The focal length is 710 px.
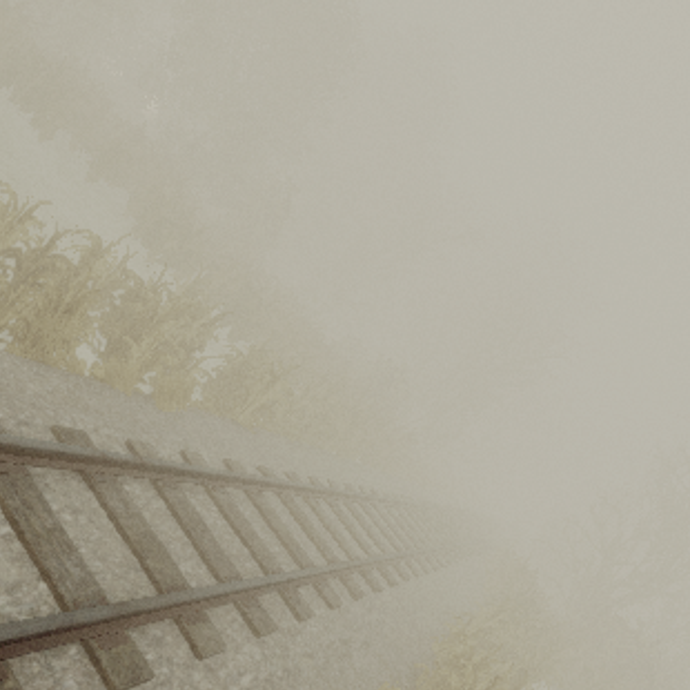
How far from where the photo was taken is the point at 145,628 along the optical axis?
505 cm

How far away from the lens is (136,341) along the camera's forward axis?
10.8 meters

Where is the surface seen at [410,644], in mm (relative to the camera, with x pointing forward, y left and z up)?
(11119, -1045, -4860)

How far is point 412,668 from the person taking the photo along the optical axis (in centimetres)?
1039

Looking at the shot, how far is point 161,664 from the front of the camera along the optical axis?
4869mm

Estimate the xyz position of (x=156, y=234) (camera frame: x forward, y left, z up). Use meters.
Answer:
(20.73, 5.51, 3.08)

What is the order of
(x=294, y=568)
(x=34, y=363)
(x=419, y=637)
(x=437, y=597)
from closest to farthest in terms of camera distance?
1. (x=34, y=363)
2. (x=294, y=568)
3. (x=419, y=637)
4. (x=437, y=597)

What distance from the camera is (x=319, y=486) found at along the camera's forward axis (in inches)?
481

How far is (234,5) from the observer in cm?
3232

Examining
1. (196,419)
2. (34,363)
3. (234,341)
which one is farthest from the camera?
(234,341)

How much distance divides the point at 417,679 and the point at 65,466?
7.12m

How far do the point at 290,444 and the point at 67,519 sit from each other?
9.71 m

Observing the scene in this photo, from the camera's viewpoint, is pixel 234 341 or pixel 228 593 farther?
pixel 234 341

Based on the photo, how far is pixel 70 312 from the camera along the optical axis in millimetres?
8071

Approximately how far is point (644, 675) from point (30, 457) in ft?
87.6

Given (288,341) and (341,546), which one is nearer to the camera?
(341,546)

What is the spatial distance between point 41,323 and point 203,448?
2.69 metres

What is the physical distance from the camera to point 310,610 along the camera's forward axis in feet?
26.1

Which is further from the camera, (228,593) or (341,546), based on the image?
(341,546)

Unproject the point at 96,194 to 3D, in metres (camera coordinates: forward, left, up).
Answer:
(21.54, 7.54, 4.41)
